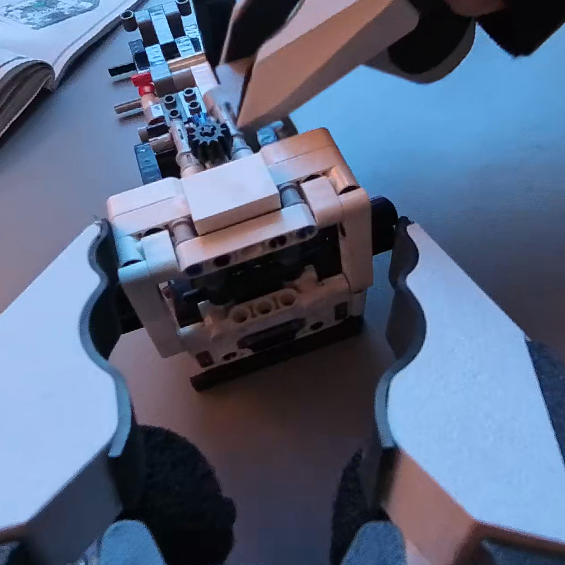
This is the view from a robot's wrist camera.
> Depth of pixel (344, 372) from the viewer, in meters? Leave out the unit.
0.175
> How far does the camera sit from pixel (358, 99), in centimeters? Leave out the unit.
24.5
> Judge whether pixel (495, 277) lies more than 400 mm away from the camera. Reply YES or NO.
NO
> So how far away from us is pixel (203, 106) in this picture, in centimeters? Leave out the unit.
17.7
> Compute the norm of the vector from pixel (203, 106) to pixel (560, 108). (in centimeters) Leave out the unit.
16.9
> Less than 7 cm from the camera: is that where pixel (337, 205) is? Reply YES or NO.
NO
